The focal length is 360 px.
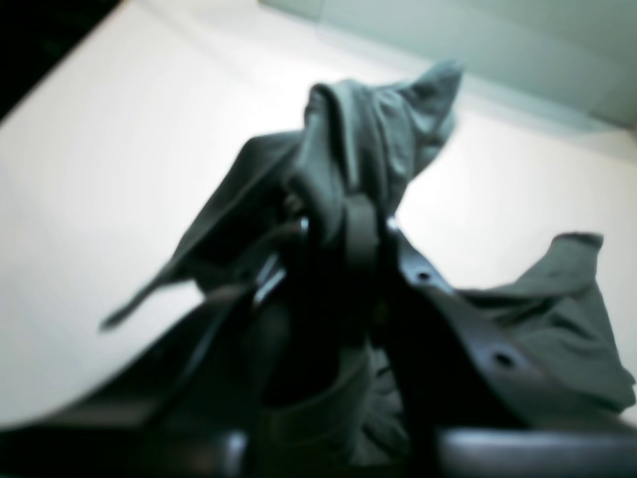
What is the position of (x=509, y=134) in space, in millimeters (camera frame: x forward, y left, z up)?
(572, -311, 170)

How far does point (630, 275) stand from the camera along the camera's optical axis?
1.452 ft

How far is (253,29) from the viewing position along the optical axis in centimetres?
56.7

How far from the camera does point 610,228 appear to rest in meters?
0.49

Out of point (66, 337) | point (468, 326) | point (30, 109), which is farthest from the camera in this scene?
point (30, 109)

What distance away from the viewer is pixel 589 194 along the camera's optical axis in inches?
20.74

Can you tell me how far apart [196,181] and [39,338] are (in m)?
0.18

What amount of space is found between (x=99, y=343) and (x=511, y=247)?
423mm

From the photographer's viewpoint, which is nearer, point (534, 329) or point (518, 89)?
point (534, 329)

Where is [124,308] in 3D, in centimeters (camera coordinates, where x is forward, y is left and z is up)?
(28.5, 15.0, -5.4)

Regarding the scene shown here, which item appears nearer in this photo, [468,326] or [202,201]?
[468,326]

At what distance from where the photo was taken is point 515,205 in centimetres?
46.9

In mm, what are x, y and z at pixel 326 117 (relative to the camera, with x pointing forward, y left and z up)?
(120, -3, 40)

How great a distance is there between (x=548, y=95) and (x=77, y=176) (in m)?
0.78

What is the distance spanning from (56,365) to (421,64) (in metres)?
0.65

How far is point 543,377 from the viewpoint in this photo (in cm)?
5.7

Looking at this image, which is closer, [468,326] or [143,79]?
[468,326]

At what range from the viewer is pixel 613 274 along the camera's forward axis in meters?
0.44

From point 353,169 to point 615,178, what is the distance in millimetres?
673

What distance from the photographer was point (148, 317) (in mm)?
286

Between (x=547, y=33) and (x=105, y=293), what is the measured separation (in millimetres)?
739

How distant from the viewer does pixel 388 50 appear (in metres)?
0.63

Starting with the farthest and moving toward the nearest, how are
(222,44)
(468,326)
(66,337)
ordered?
(222,44), (66,337), (468,326)
